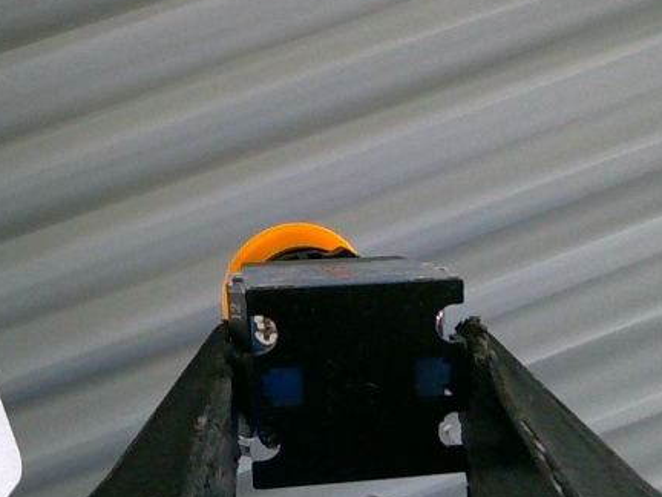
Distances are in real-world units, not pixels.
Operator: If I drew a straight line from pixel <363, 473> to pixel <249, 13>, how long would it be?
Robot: Looks like 914 mm.
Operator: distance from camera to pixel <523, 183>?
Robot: Around 966 mm.
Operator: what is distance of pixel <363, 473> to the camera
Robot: Estimated at 94 mm.
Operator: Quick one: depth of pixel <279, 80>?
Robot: It's roughly 912 mm from the lens.
